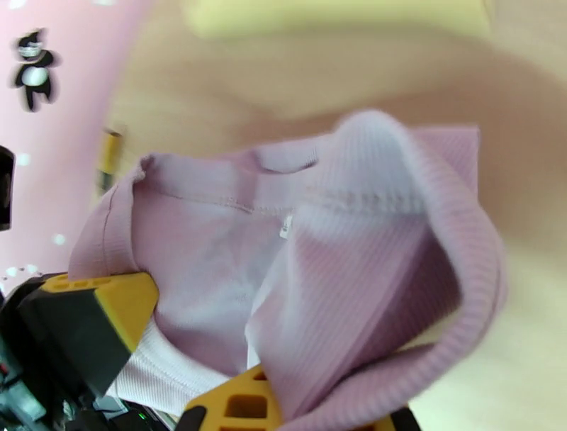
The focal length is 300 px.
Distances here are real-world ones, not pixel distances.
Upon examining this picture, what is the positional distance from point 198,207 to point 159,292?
0.052 meters

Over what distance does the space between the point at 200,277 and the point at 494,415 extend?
0.678ft

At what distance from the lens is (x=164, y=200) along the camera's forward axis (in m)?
0.158

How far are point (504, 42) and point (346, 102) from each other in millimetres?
121

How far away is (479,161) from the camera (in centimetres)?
13.9

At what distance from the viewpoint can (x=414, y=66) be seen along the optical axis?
15.5 centimetres

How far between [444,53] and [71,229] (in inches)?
23.88

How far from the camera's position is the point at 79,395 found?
99 millimetres

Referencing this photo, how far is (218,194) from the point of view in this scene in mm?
165

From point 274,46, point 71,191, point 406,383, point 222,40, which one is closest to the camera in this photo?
point 406,383

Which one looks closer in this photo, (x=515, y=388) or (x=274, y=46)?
(x=515, y=388)

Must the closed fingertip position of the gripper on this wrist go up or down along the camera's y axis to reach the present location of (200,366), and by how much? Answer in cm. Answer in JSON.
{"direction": "down", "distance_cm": 2.8}

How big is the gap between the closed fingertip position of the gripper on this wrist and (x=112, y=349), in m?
0.090

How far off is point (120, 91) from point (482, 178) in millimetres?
461

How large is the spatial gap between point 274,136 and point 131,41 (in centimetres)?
42.1

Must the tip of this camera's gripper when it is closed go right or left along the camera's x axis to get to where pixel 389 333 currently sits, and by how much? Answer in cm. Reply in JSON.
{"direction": "right", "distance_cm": 2.0}

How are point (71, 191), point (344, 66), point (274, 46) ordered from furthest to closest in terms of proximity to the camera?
point (71, 191), point (274, 46), point (344, 66)

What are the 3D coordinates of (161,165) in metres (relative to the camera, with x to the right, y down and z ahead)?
(-0.075, -0.033, 0.154)

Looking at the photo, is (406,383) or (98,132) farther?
(98,132)

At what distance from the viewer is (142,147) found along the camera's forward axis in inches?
12.05

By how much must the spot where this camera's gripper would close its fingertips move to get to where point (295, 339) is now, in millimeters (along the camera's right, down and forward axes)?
(-2, -21, -21)

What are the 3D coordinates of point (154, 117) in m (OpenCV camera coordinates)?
(-0.160, -0.121, 0.296)

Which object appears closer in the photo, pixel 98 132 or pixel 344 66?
pixel 344 66

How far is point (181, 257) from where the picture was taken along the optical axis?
0.503 ft

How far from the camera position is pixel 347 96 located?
180mm

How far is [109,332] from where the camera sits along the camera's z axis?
0.358 feet

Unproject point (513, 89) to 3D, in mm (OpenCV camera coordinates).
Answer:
(129, -79, 123)
